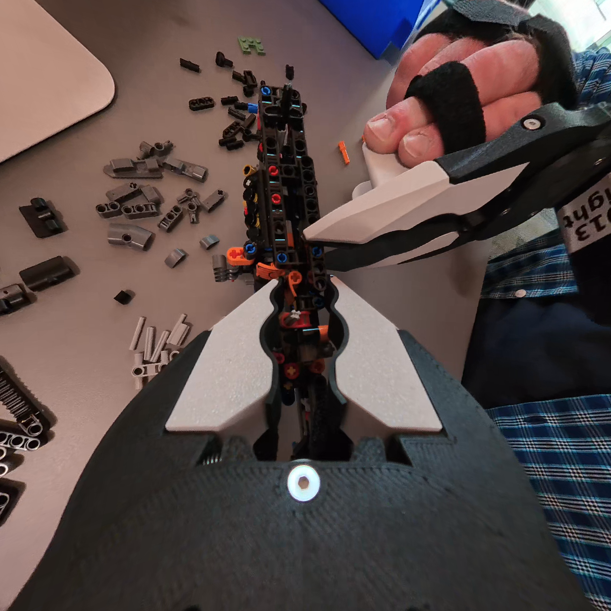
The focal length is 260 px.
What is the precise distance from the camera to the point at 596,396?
19.2cm

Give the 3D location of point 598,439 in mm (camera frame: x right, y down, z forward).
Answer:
(214, 98, 187)

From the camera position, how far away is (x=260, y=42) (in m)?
0.27

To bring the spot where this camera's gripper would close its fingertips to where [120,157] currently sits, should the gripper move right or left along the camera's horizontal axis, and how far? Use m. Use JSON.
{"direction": "left", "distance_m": 0.147}

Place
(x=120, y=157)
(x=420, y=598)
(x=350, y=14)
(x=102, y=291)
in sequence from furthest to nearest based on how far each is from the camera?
(x=350, y=14) > (x=120, y=157) > (x=102, y=291) > (x=420, y=598)

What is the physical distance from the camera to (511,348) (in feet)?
0.87

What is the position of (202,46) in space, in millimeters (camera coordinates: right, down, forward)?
(-99, -249, 247)

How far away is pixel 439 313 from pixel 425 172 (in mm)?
220

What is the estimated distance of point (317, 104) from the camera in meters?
0.28

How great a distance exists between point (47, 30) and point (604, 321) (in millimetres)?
424

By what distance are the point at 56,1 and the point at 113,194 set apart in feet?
0.57

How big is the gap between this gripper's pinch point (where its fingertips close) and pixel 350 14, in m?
0.38

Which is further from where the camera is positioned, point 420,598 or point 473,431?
point 473,431

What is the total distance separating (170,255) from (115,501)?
0.18m

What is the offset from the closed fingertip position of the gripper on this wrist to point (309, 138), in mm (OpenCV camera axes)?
(4, -162, 121)

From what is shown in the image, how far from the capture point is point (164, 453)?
5.8cm

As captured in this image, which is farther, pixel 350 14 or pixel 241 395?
pixel 350 14

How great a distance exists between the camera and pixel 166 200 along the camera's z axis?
21.0 cm

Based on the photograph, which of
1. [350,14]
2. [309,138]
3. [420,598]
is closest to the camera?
[420,598]

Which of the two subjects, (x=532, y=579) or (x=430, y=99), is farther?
(x=430, y=99)

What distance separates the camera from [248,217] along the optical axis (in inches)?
6.45

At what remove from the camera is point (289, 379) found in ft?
0.44

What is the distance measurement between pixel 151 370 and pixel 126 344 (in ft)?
0.09

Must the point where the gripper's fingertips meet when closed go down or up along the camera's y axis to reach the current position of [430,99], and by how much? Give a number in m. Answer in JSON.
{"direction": "up", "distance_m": 0.077}

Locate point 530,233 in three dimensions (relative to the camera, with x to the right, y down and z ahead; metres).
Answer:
(1.543, -0.493, 1.754)

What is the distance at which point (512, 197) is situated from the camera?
0.441 feet

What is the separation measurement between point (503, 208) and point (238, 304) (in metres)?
0.19
